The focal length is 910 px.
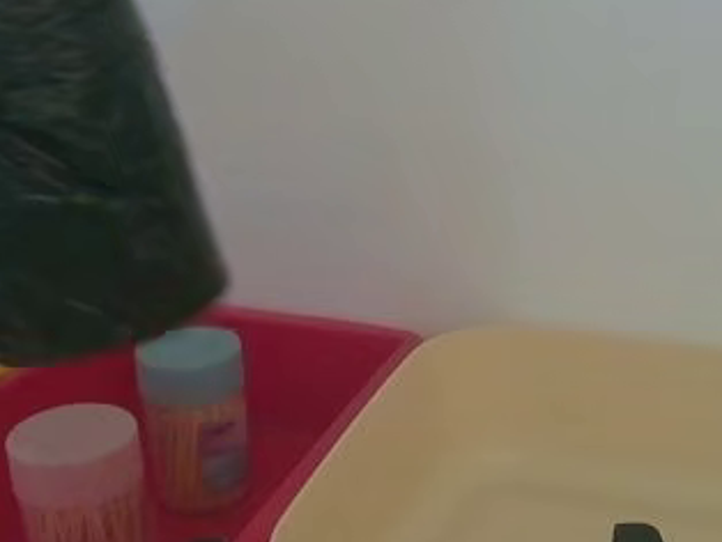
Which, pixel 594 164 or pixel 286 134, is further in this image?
pixel 286 134

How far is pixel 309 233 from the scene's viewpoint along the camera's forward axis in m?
0.499

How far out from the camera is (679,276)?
0.439m

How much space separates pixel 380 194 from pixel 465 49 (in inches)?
3.34

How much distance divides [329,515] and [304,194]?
19.9 centimetres

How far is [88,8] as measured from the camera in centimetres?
21.5

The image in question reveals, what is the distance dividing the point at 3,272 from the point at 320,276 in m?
0.287

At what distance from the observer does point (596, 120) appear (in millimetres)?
429

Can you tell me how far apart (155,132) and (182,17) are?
0.272 metres

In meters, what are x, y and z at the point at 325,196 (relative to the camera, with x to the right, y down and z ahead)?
(-0.019, -0.039, 0.488)

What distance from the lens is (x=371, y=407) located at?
389mm

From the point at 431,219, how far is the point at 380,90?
6.9cm

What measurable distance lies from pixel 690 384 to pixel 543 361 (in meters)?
0.072

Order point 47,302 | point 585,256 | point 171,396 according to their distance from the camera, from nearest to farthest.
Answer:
point 47,302 → point 171,396 → point 585,256

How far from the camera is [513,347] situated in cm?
45.6

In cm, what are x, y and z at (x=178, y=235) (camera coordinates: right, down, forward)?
(-4.7, -0.9, 23.8)

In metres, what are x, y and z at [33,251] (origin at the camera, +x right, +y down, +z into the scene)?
(-0.080, -0.004, 0.224)

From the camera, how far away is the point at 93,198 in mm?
224

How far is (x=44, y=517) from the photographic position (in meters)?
0.335

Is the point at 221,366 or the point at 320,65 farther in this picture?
the point at 320,65

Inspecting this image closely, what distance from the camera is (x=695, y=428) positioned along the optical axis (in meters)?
0.435

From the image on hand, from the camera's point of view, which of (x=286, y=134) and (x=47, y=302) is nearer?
(x=47, y=302)

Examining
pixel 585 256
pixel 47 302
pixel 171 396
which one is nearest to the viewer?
pixel 47 302
